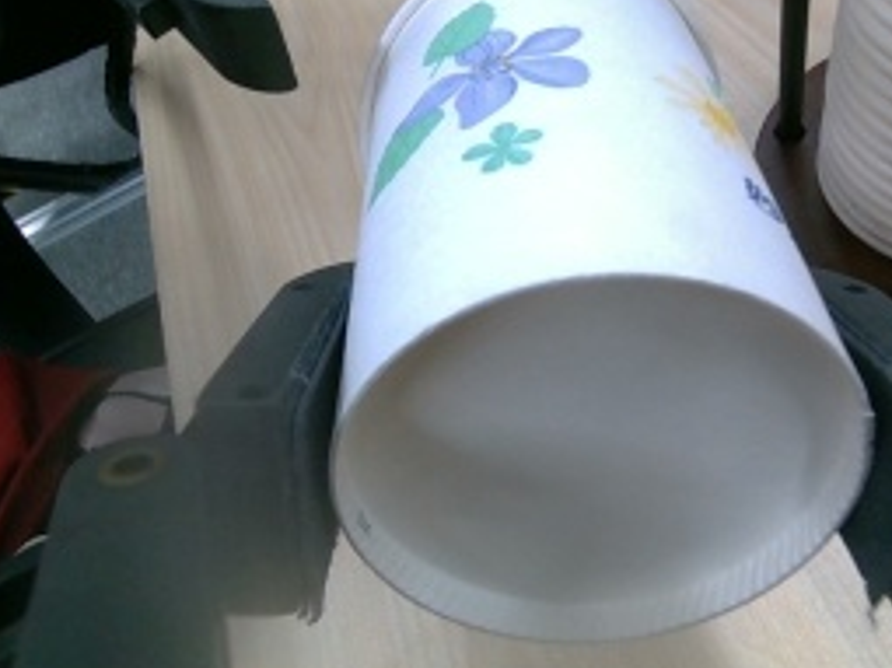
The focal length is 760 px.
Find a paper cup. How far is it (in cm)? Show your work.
Location: (603, 431)
Opposite edges: (339, 402), (771, 202)
Span in the image = sqrt((771 - 339)**2 + (402 - 202)**2) = 476 px
Physical span ~ 4.2 cm
Depth = focal length * physical span / span in the image = 760 * 4.2 / 476 = 6.7 cm
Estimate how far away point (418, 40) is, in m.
0.096
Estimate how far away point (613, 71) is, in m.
0.078
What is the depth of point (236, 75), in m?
0.121
